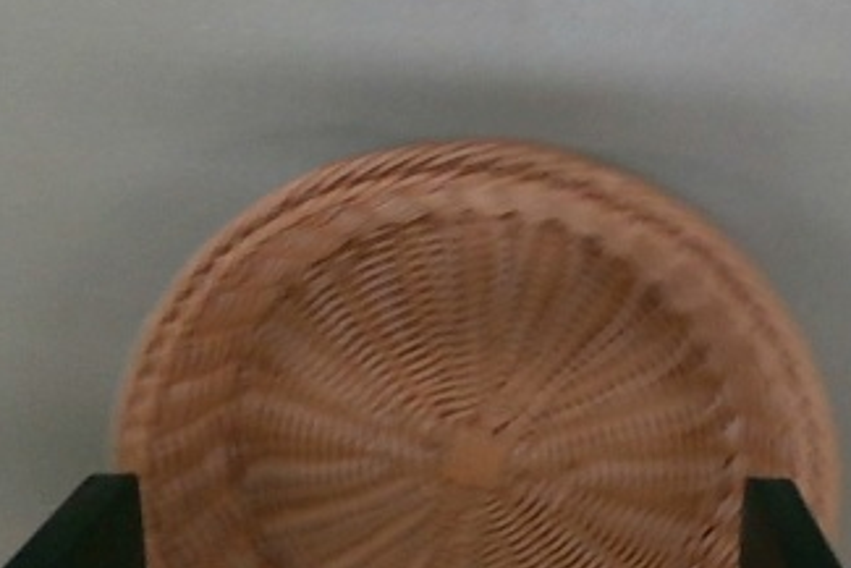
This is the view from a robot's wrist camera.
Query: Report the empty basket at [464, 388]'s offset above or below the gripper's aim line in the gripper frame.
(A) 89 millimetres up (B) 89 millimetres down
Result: B
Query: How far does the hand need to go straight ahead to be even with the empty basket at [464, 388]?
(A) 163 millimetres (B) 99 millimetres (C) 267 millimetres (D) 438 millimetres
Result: C
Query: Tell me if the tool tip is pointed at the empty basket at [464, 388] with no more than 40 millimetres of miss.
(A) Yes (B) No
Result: B
